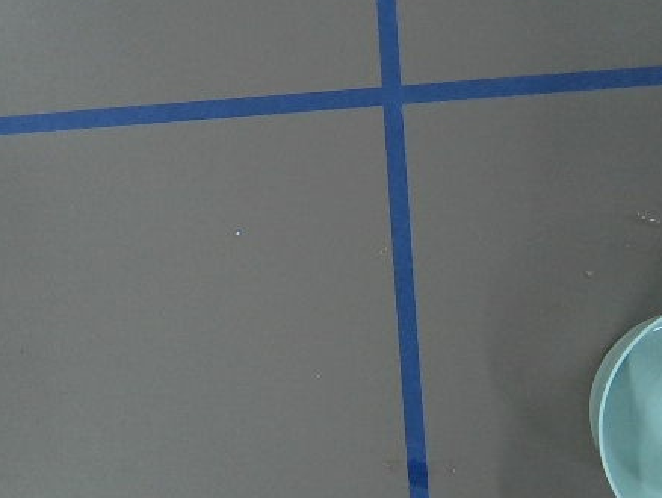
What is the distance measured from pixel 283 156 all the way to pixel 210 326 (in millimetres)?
100

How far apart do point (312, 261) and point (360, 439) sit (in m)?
0.098

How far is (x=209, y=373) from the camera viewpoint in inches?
14.85

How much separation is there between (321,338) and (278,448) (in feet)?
0.207

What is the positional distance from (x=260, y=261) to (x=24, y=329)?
0.136 metres

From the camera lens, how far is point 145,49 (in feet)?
1.235

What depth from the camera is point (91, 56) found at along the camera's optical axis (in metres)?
0.377

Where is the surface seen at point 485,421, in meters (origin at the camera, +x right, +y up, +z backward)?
(0.081, -0.090, -0.376)

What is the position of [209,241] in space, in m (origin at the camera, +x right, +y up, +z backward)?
(-0.066, 0.004, -0.377)

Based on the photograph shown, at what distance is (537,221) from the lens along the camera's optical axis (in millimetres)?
376

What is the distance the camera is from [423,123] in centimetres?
37.6

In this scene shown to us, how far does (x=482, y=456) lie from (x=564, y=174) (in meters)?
0.153

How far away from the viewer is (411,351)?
1.236 ft

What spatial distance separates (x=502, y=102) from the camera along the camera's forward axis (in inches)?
14.78

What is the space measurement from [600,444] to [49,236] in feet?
0.989

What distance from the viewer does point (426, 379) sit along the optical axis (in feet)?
1.236

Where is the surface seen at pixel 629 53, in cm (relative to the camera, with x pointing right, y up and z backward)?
(15.6, 10.2, -37.5)

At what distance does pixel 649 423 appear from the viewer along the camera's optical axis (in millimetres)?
371
